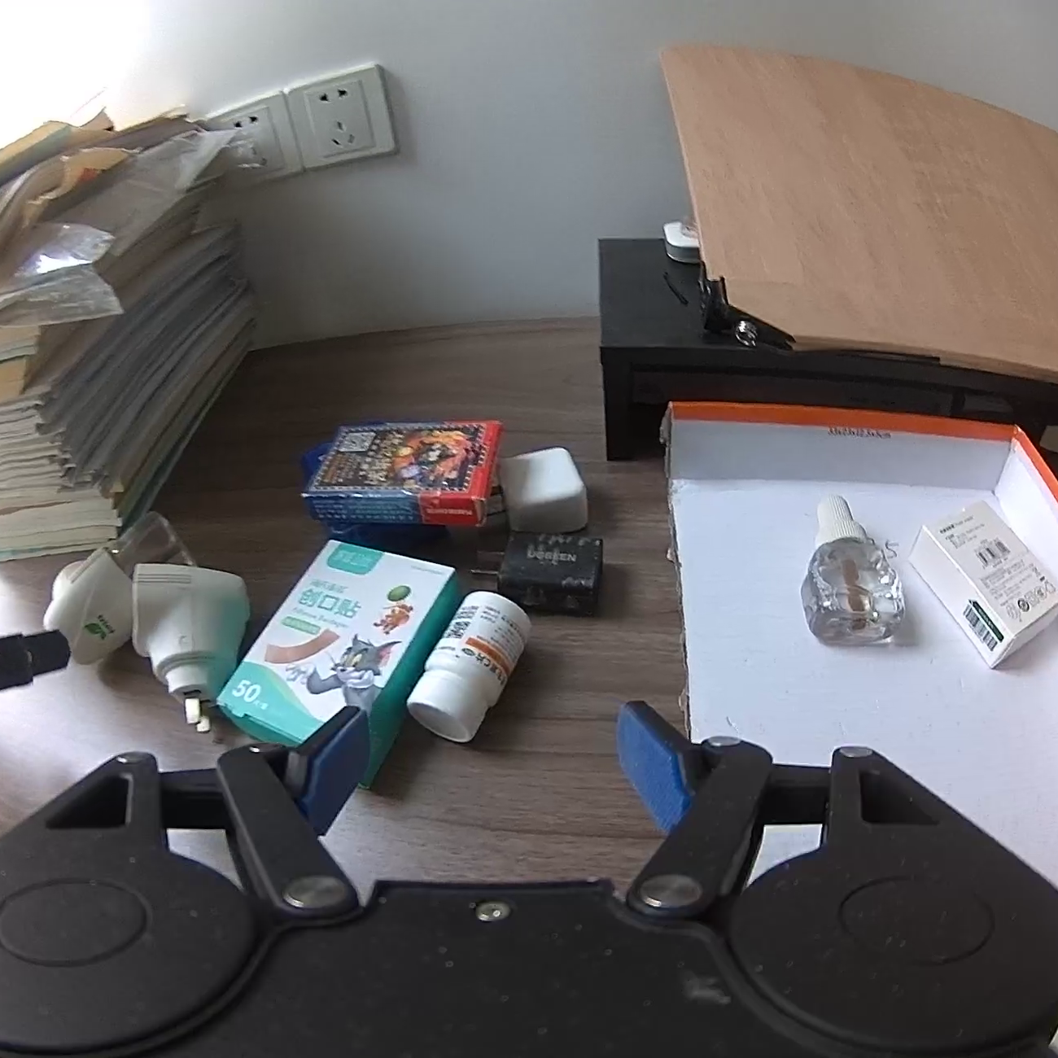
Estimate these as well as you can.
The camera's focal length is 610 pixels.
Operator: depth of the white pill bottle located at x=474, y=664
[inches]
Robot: 9.1
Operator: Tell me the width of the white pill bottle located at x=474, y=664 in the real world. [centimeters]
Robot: 3.1
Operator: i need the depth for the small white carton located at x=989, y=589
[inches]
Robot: 8.3
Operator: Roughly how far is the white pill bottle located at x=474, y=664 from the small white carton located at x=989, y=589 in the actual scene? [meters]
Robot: 0.238
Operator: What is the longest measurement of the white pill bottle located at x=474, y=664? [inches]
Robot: 2.4
